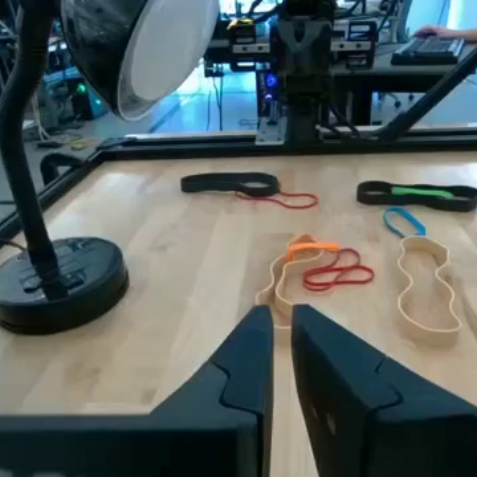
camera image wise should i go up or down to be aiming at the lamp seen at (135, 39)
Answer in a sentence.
For the jaws to point directly at the lamp seen at (135, 39), the camera frame direction is up.
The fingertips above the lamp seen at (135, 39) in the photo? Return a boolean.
False.
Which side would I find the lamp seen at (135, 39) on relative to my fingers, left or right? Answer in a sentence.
Horizontally, the lamp seen at (135, 39) is offset from the gripper to the left.
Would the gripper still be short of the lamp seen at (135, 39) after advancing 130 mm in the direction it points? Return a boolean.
True
